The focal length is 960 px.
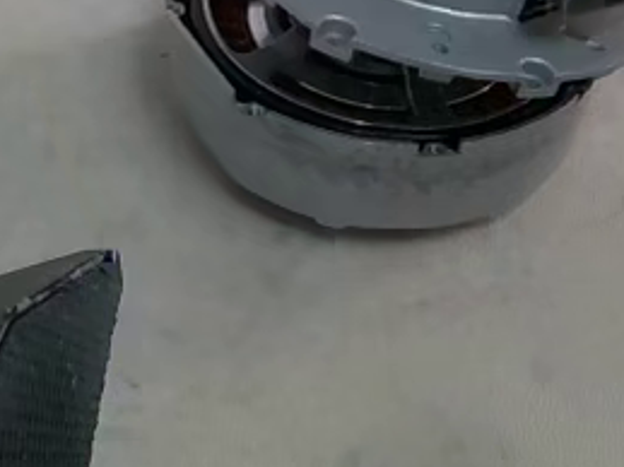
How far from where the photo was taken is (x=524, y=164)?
0.16 m

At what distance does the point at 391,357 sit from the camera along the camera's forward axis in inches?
6.07

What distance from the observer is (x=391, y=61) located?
15.4cm

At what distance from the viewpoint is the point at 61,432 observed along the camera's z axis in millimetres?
86

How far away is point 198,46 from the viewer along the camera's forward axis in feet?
0.52

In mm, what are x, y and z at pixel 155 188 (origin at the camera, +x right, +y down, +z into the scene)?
(-28, -8, 172)

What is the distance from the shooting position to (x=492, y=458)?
0.14m

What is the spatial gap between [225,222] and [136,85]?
0.04 metres

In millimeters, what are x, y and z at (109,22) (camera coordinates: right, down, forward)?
(-42, -44, 198)

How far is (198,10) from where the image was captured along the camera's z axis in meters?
0.16

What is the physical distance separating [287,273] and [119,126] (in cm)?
4.6

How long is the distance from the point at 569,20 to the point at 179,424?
0.09 metres

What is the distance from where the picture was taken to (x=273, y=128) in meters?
0.15

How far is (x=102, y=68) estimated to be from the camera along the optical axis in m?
0.19

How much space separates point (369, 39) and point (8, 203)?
0.07 metres

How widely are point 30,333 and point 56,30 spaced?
0.431 ft

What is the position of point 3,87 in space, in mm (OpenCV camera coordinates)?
(-60, -28, 185)

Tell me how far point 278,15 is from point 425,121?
1.34 inches
